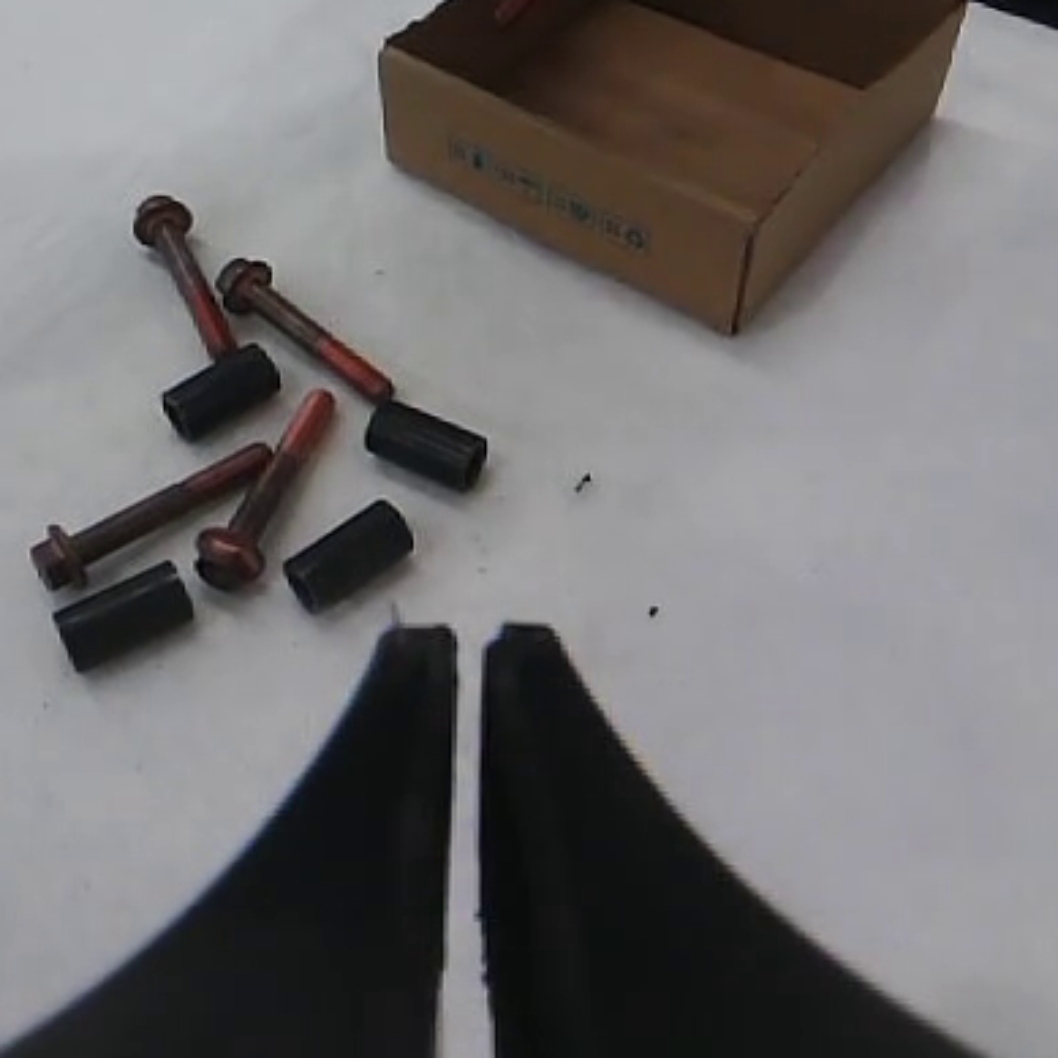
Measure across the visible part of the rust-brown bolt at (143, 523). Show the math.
Real size: about 6.6 cm
Edges: (37, 567), (256, 478)
Size in pixels = sqrt((256 - 37)^2 + (567 - 478)^2) = 236 px
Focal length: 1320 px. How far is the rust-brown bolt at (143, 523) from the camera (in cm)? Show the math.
Depth = focal length * real size / size in pixels = 1320 * 6.6 / 236 = 36.9 cm
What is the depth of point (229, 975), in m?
0.07
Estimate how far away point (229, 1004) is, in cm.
7.0
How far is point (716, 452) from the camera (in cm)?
40.0
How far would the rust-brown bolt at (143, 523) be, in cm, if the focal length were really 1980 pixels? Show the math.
Depth = focal length * real size / size in pixels = 1980 * 6.6 / 236 = 55.4 cm
